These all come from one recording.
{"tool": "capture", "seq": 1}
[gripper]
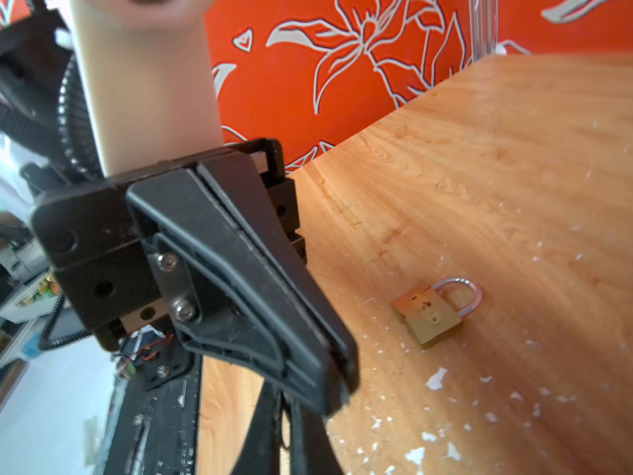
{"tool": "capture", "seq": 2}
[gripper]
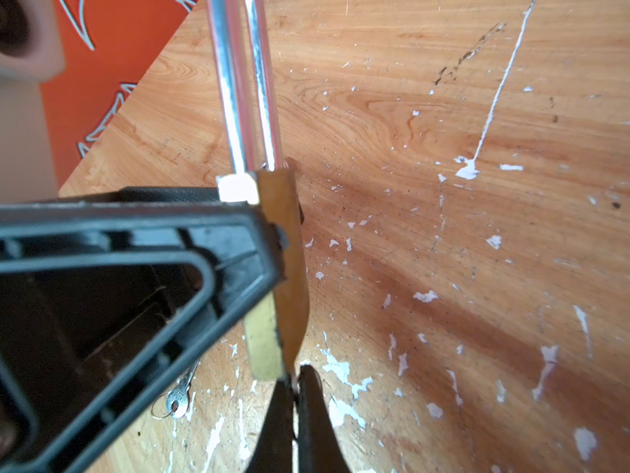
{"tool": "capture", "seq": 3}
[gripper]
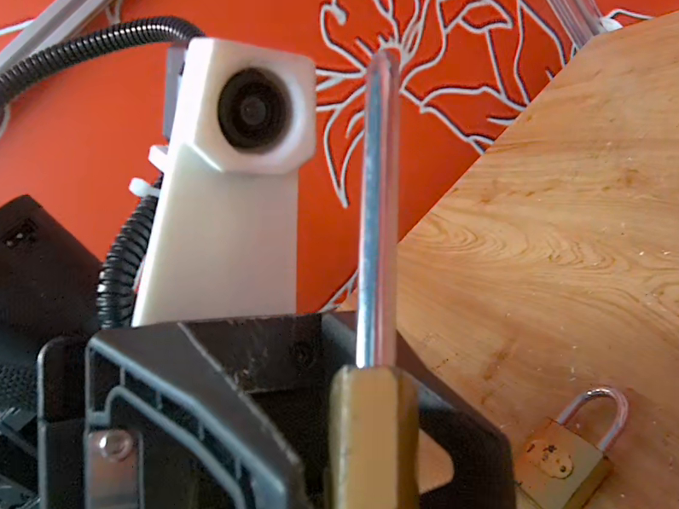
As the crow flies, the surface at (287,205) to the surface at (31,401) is 0.123 m.
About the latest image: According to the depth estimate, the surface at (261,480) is 0.092 m from the camera.
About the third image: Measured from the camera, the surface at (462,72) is 0.765 m away.
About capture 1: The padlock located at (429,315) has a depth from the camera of 0.253 m.
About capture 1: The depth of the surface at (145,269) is 0.092 m.
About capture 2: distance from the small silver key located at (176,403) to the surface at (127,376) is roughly 0.172 m
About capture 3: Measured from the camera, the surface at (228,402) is 0.108 m away.
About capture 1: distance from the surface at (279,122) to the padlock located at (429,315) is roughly 0.503 m
